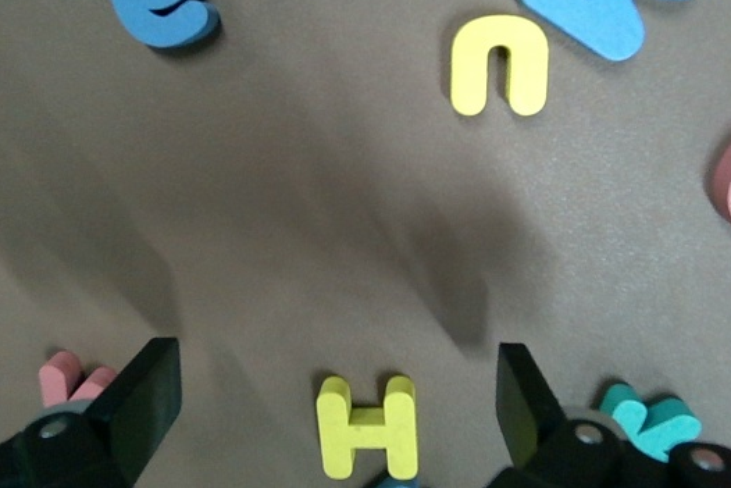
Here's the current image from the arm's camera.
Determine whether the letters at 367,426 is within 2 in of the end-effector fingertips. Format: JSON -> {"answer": true}
